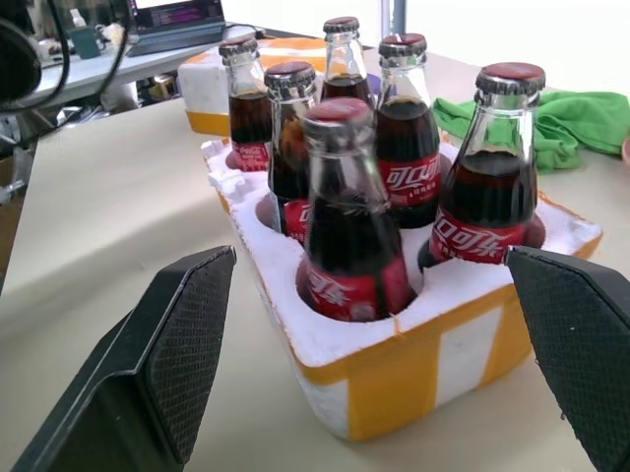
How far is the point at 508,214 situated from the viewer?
0.185 metres

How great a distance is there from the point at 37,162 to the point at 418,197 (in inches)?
25.25

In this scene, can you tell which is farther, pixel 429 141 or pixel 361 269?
pixel 429 141

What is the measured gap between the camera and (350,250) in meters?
0.163

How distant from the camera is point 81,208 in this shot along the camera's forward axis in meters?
0.488

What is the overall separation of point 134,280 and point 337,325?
0.267 metres

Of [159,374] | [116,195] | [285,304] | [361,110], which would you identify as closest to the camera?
[159,374]

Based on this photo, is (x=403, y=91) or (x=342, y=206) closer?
(x=342, y=206)

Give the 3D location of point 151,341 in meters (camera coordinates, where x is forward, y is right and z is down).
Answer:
(0.060, -0.025, 0.016)

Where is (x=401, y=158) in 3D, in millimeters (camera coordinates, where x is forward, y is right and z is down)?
(246, 56, -49)

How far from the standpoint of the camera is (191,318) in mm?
73

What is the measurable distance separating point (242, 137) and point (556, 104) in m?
0.382

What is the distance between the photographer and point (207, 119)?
1.931 ft

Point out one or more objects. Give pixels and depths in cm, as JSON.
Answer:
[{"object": "crate", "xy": [395, 380], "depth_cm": 18.2}]

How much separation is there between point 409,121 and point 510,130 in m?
0.078

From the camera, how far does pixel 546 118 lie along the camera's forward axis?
458 mm

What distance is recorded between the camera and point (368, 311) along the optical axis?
0.569 feet

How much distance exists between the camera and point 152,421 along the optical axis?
0.060m
